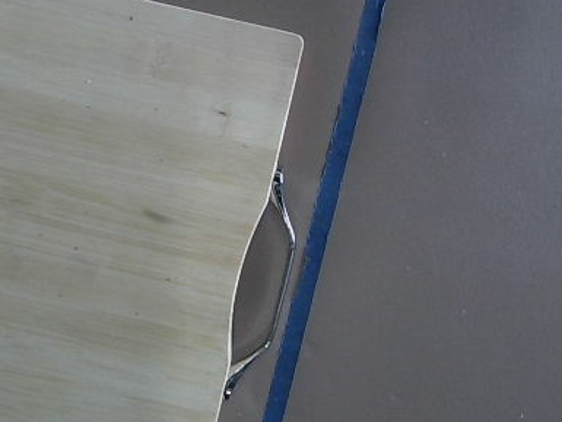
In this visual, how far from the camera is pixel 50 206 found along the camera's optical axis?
32.3cm

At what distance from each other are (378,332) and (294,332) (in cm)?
4.3

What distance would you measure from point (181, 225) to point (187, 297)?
36 millimetres

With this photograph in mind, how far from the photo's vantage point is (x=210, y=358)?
1.119 feet

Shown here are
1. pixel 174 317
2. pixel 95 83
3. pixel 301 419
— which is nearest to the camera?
pixel 95 83

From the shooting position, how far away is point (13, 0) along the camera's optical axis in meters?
0.308

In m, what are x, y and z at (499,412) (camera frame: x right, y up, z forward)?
(0.112, -0.103, 0.361)

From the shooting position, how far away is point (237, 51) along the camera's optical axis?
1.037 ft

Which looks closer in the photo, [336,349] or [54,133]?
[54,133]

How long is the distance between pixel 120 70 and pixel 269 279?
0.416ft

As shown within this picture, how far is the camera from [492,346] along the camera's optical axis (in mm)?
355

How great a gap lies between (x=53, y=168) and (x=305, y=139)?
0.124 m

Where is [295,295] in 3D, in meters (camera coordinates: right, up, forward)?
(0.007, -0.043, 0.347)

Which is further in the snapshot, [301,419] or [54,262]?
[301,419]

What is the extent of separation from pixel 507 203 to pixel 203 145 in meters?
0.154

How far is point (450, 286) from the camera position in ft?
1.146

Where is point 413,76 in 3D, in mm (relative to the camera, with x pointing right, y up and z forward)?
(65, 66, 331)

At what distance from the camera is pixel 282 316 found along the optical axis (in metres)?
0.348

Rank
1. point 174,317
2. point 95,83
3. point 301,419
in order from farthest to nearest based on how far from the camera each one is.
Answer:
1. point 301,419
2. point 174,317
3. point 95,83

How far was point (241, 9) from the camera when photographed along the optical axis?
0.322 meters

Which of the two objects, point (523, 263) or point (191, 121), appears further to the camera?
point (523, 263)

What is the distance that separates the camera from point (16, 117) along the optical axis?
31.6 cm

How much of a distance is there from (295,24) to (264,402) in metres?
0.192
